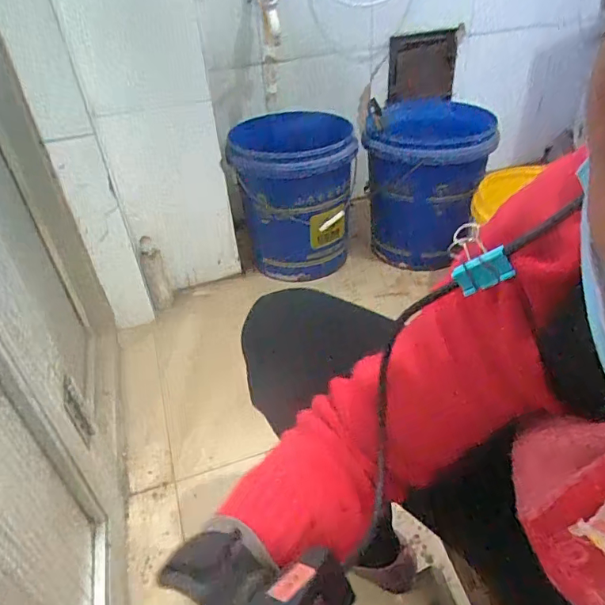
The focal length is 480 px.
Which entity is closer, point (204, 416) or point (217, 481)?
point (217, 481)

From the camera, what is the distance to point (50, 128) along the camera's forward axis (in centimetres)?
88.2

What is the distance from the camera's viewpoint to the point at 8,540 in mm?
406

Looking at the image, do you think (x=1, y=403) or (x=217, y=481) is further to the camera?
(x=217, y=481)

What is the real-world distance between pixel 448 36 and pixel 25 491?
1.697 metres

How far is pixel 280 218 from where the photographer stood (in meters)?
1.135

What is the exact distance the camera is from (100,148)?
91.5 cm

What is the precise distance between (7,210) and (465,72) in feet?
4.661

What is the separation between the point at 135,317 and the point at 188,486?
460 mm

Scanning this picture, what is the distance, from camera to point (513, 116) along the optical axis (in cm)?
171.1

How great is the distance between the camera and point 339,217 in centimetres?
117.2

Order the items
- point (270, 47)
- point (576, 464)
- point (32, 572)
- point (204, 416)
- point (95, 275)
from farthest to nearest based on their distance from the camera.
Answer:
1. point (270, 47)
2. point (95, 275)
3. point (204, 416)
4. point (32, 572)
5. point (576, 464)

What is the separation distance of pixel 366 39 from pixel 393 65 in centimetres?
32.1

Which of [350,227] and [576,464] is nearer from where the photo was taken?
[576,464]

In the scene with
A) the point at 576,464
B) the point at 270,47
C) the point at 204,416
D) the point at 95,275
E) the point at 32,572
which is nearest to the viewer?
the point at 576,464

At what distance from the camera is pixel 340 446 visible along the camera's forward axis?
1.001 ft

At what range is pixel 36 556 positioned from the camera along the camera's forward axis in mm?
445

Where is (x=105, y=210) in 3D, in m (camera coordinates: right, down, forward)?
(-0.402, -0.188, 0.981)

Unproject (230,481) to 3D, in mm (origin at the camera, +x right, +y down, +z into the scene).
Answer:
(-122, 305, 819)

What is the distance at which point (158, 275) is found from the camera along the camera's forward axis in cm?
115.7

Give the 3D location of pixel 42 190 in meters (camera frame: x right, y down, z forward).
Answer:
(-0.472, -0.204, 0.872)

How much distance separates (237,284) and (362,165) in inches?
17.39
